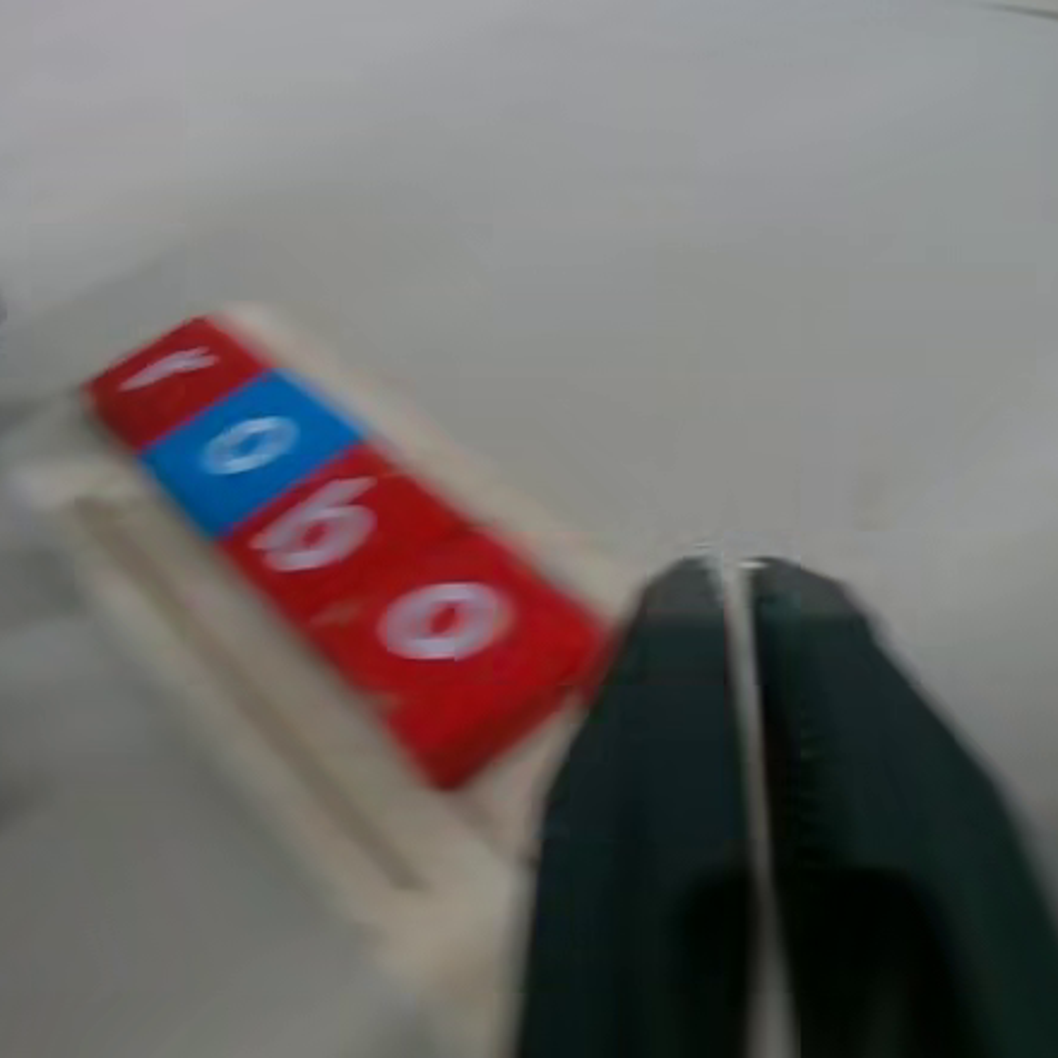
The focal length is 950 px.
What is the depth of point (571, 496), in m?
0.161
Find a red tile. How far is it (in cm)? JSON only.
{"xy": [183, 371], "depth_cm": 18.9}
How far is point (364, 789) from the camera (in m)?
0.130
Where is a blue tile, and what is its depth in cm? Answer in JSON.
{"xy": [227, 462], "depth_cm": 16.9}
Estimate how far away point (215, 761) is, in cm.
13.9
